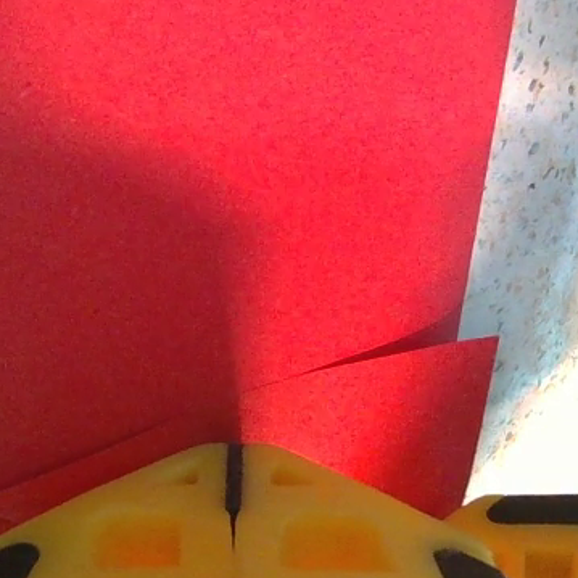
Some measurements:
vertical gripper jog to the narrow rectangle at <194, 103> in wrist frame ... 55 millimeters up
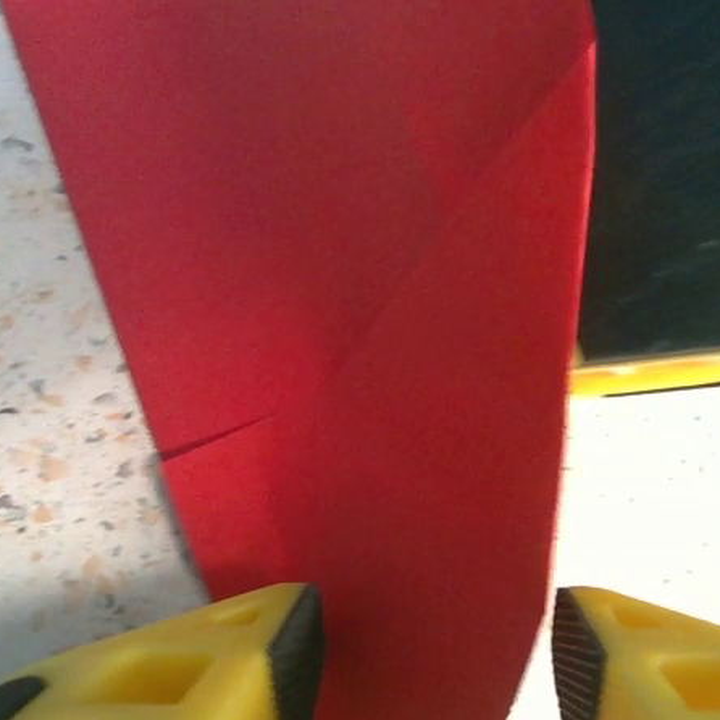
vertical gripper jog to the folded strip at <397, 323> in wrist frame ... 41 millimeters up
